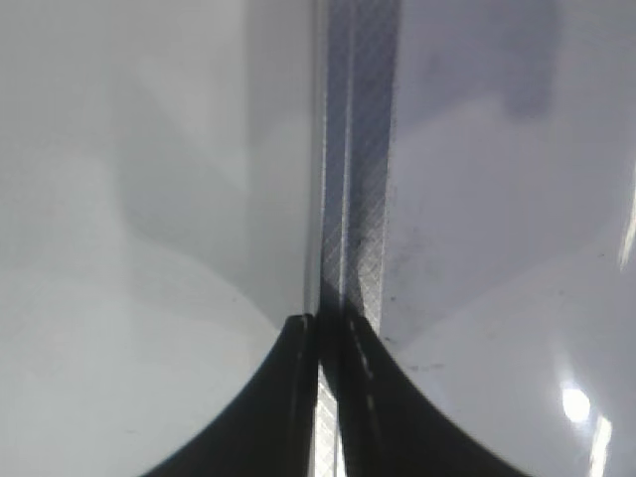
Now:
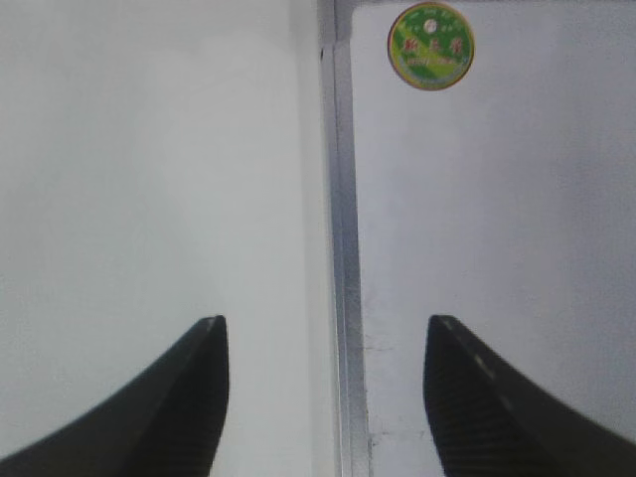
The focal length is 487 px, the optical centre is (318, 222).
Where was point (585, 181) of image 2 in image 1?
out of view
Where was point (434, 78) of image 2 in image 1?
out of view
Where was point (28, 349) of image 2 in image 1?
out of view
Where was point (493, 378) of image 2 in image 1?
on the gripper
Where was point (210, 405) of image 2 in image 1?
on the gripper
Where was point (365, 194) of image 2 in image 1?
out of view
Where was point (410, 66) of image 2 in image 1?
out of view
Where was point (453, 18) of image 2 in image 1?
out of view
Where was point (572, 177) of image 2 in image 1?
out of view
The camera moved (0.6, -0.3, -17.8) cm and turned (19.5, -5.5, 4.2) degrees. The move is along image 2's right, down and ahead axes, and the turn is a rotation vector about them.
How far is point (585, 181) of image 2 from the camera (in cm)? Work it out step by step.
Match in image 1: out of view, so can't triangulate
Depth ≈ 29.9 cm
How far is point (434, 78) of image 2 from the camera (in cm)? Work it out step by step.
Match in image 1: out of view, so can't triangulate
Depth ≈ 29.6 cm
